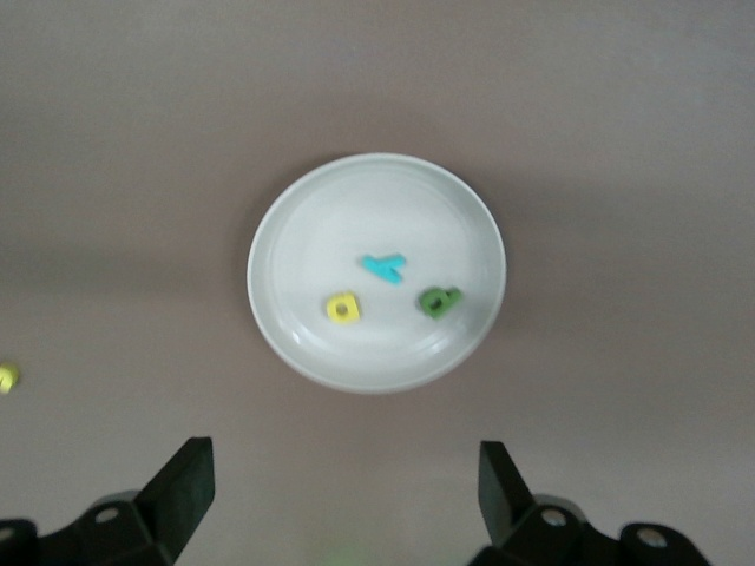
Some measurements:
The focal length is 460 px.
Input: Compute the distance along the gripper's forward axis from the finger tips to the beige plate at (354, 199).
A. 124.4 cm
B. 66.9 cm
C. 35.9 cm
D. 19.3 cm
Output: D.
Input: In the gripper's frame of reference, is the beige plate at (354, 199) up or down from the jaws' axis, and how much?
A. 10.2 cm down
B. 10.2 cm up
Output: B.
